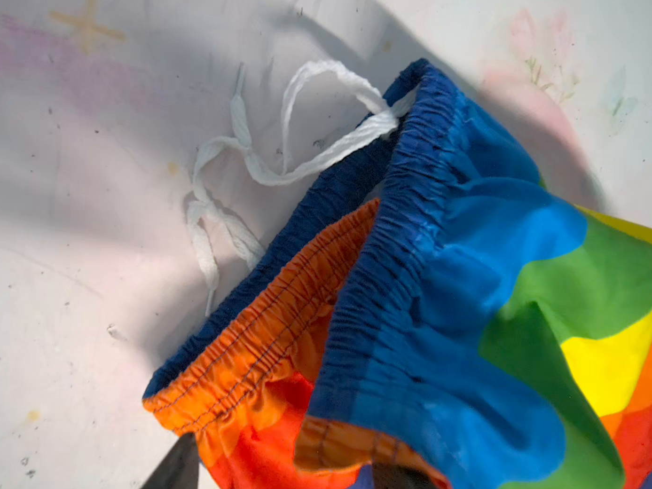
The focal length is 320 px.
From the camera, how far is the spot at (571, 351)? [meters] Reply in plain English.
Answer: Estimated at 0.163 metres.
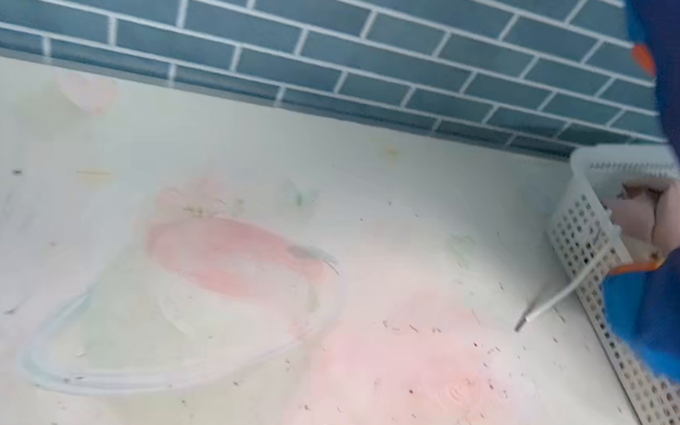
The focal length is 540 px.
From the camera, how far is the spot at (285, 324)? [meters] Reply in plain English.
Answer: Estimated at 0.483 metres.
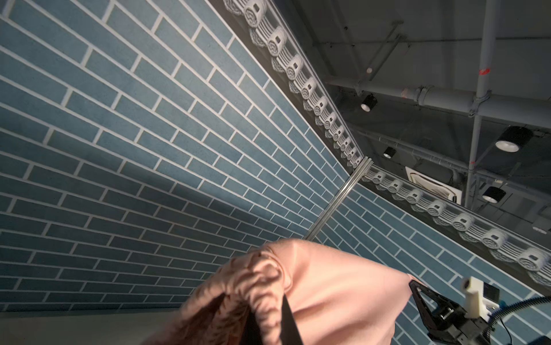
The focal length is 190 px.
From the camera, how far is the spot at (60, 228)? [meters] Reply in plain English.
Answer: Estimated at 0.439 metres.
